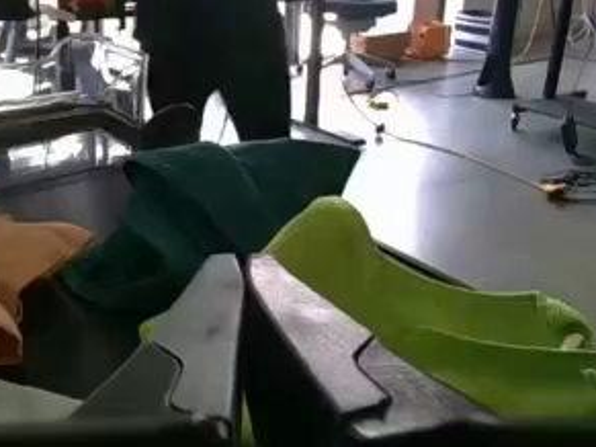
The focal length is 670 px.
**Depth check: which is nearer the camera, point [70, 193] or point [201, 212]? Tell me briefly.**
Point [201, 212], it seems.

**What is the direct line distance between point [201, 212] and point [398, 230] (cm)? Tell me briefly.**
About 222 cm, straight-line.

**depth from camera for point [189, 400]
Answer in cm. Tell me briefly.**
Looks like 6 cm.

